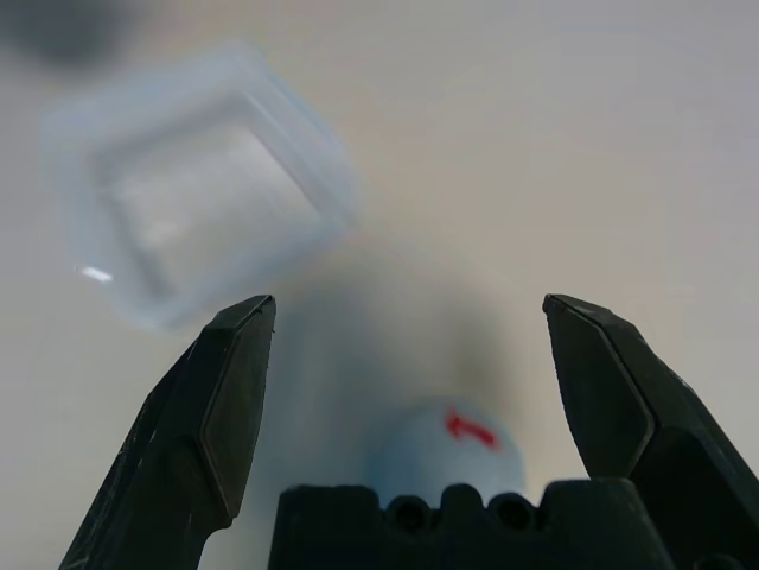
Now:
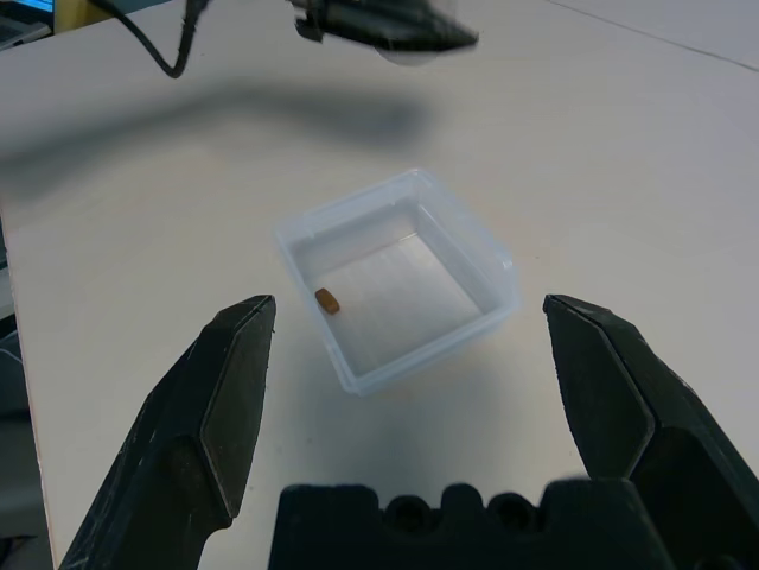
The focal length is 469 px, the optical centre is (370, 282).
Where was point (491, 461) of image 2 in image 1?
[351, 364]
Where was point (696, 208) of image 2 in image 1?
[579, 72]
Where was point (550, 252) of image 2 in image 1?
[422, 127]
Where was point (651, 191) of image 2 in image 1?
[532, 57]
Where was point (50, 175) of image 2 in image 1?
out of view
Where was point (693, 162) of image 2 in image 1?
[576, 24]
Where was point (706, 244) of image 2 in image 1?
[588, 109]
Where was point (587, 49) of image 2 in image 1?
out of view
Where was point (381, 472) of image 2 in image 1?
hidden
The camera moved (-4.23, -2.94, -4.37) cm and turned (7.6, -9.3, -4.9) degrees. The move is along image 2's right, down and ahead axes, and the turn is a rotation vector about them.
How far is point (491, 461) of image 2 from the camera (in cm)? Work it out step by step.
Match in image 1: (351, 364)
Lens distortion: small
With the camera's turn undone = (351, 364) rotated by (-7.6, 9.3, 4.9) degrees = (418, 432)
Shift in x = 418 - 491 = -73 px
Pixels from centre = 418 - 370 = 48 px
Depth = (focal length * move right - pixels from centre * move ahead) / shift = (469 * (-4.23) - 48 * (-4.37)) / (-73) = (-1983.87 - (-209.76)) / (-73) = -1774.11 / (-73) = 24.3 cm
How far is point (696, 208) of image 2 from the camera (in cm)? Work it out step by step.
Match in image 1: (579, 72)
Lens distortion: small
With the camera's turn undone = (579, 72) rotated by (-7.6, 9.3, 4.9) degrees = (681, 150)
Shift in y = 150 - 208 = -58 px
Pixels from centre = 150 - 282 = -132 px
Depth = (focal length * move down - pixels from centre * move ahead) / shift = (469 * (-2.94) - (-132) * (-4.37)) / (-58) = (-1378.86 - 576.84) / (-58) = -1955.7 / (-58) = 33.7 cm
